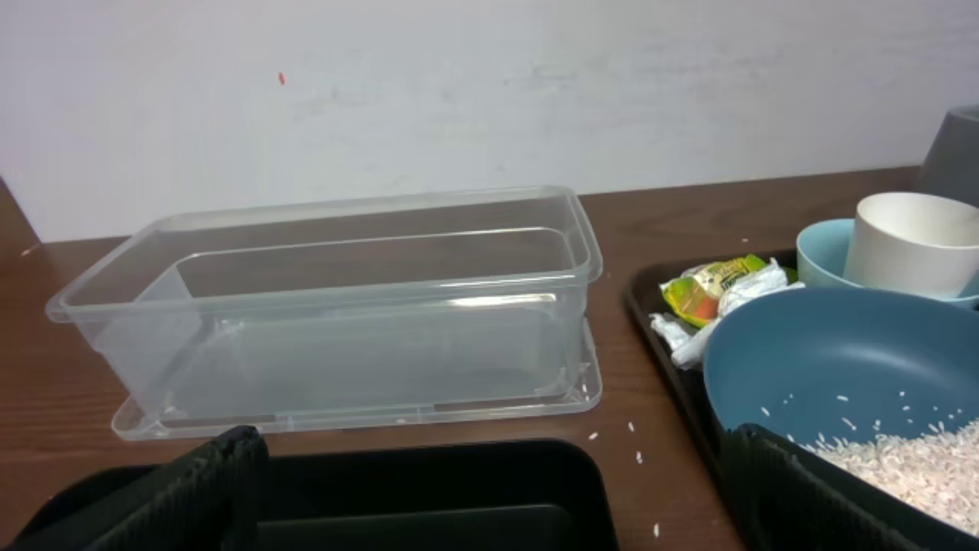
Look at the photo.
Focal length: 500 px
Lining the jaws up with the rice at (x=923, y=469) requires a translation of 0.22 meters right and 0.13 meters down.
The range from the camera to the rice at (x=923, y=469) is 0.25 meters.
